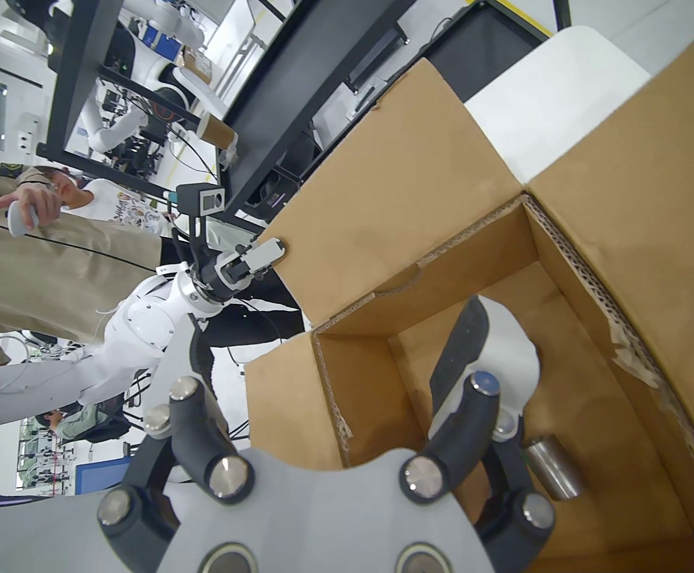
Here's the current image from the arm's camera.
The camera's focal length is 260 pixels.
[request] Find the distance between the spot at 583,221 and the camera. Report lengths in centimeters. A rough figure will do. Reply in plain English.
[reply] The spot at 583,221 sits about 15 centimeters away.
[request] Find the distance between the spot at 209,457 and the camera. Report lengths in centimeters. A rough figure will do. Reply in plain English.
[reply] The spot at 209,457 sits about 6 centimeters away.
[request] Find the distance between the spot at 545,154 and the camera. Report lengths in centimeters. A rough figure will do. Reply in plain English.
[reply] The spot at 545,154 sits about 30 centimeters away.
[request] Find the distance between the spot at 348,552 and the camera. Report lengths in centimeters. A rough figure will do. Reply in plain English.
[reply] The spot at 348,552 sits about 5 centimeters away.
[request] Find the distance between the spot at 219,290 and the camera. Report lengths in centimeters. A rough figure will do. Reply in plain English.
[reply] The spot at 219,290 sits about 34 centimeters away.
